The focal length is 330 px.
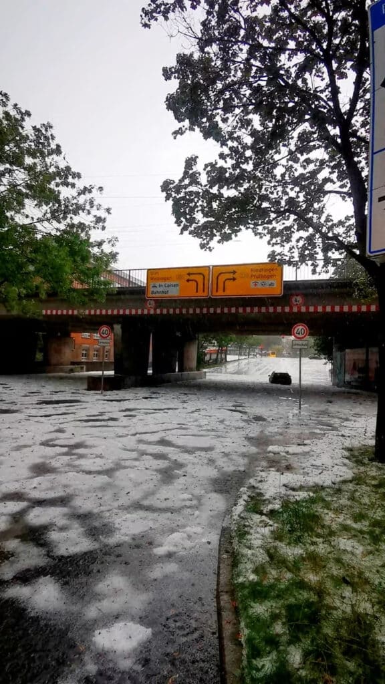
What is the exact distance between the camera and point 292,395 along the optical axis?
61.6ft

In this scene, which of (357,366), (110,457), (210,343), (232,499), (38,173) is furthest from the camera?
(210,343)

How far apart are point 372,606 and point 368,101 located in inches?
327

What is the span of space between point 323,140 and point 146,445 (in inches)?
287

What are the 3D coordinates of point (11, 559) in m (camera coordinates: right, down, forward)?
(-1.68, 2.01, 3.01)

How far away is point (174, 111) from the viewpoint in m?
6.39

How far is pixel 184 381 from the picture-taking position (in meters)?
28.7

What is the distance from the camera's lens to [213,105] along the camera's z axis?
6520 millimetres

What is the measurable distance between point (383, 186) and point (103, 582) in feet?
15.8

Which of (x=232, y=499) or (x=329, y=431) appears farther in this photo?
(x=329, y=431)

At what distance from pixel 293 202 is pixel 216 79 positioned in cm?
277

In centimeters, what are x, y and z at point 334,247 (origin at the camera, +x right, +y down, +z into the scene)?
(307, -204, 704)

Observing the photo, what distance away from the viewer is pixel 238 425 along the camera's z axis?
9711 mm

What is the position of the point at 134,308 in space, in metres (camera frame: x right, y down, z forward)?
(-3.70, -2.14, 20.62)

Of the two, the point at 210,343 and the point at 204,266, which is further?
the point at 210,343

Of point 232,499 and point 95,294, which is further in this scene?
point 95,294

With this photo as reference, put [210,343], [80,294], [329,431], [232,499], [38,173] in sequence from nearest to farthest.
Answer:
[232,499], [329,431], [38,173], [80,294], [210,343]

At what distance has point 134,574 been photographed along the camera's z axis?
284 cm

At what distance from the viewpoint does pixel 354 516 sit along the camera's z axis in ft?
12.2

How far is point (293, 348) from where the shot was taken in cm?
1188

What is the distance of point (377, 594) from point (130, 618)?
184cm

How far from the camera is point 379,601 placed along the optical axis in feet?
7.79

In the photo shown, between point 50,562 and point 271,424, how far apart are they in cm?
786
